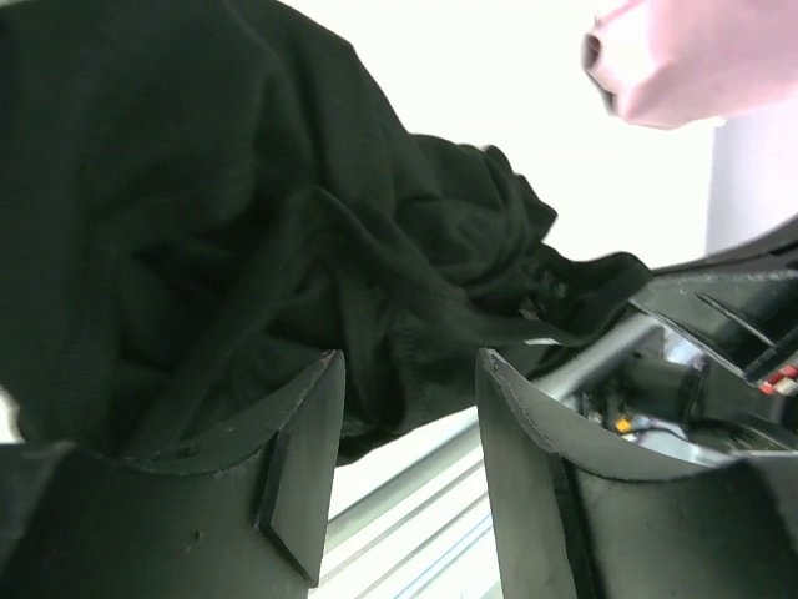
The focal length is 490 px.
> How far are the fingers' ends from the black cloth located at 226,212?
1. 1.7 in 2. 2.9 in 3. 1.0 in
2
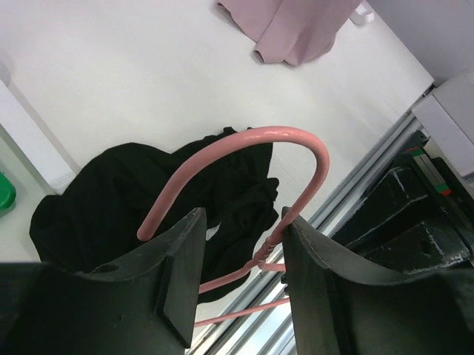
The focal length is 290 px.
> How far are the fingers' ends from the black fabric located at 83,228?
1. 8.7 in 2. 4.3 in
1
